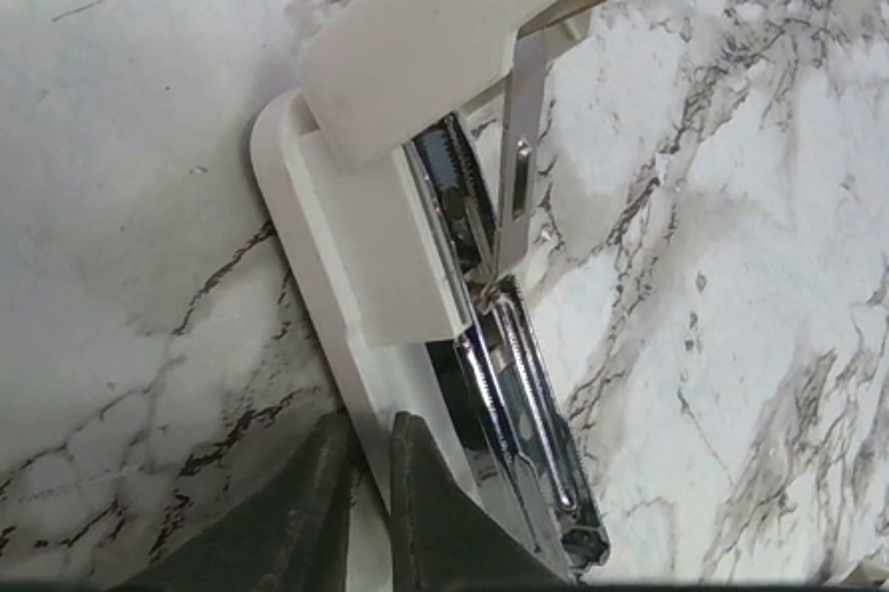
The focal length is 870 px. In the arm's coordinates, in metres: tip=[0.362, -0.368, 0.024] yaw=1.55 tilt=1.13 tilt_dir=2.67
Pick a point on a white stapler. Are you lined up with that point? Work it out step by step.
White stapler: at (405, 236)
Going straight down, the gripper lands at: (333, 432)
Offset right in the image ~ -0.010 m, after correcting for the viewing angle (in raw pixels, the point is right of the landing spot)
Offset up in the image ~ 0.031 m
Image right, in the arm's axes = (cos(yaw), sin(yaw)) = (cos(1.55), sin(1.55)) = (0.021, 1.000)
Image up, in the arm's axes = (-sin(yaw), cos(yaw)) = (-1.000, 0.021)
Move = offset right * image right + offset up * image up = -0.010 * (0.021, 1.000) + 0.031 * (-1.000, 0.021) = (-0.031, -0.009) m
Goal = tip + move = (0.362, -0.368) + (-0.031, -0.009) = (0.331, -0.377) m
Distance to move = sqrt((-0.031)**2 + (-0.009)**2) = 0.032 m
Lined up (within 0.02 m)? 0.032 >= 0.02, so no
